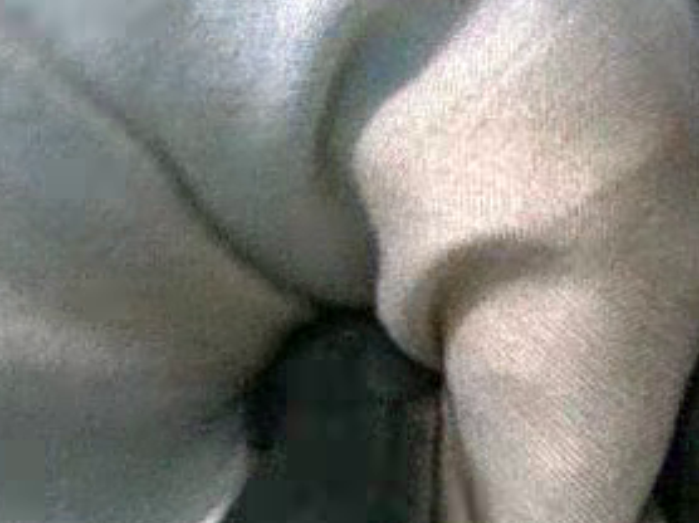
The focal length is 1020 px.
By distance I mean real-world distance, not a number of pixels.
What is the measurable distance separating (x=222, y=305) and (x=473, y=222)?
2.3 centimetres

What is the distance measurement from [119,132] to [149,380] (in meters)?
0.019

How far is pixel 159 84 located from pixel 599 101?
0.031m

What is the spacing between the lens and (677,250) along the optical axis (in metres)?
0.070

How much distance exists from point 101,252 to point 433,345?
0.083 ft

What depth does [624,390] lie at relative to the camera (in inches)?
2.65

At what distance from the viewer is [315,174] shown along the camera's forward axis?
7.7cm

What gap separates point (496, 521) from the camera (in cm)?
6.9

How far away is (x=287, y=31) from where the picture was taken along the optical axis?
0.241 feet

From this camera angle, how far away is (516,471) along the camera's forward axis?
2.69 inches

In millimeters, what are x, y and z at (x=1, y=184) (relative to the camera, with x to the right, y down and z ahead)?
(-24, -5, 75)

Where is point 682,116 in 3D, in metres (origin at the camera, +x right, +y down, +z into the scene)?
(0.024, -0.010, 0.071)

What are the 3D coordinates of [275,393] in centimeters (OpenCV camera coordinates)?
(-0.6, 1.0, 8.1)

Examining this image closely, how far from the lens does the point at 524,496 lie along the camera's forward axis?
6.8cm

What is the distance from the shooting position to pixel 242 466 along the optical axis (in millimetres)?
86

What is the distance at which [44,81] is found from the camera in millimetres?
75
